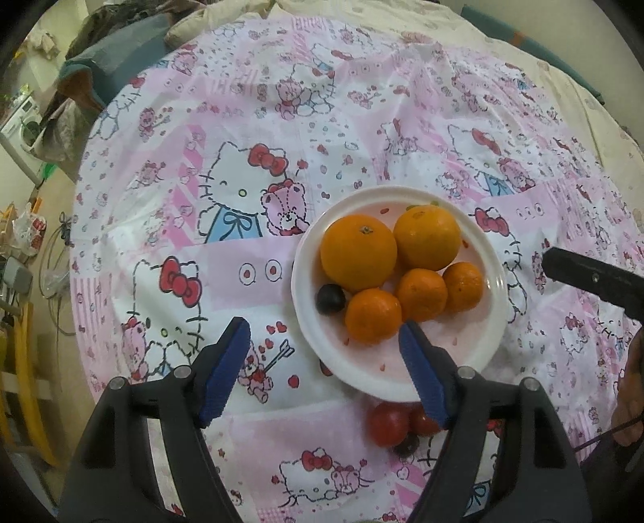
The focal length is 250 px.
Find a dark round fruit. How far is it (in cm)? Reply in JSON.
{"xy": [329, 300], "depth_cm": 18.9}
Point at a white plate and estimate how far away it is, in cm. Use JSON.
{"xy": [470, 336], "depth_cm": 18.5}
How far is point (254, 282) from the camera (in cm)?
19.8
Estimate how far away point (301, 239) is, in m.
0.22
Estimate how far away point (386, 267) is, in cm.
18.4
